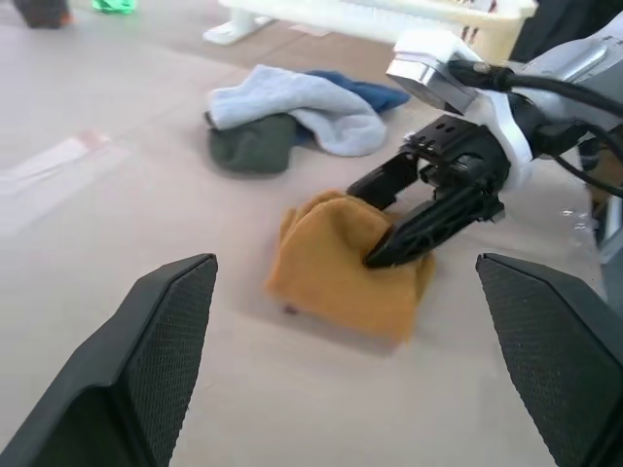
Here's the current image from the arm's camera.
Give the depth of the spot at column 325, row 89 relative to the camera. 327 mm
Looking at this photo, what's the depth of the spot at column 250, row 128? 303 mm
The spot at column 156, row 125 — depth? 349 mm
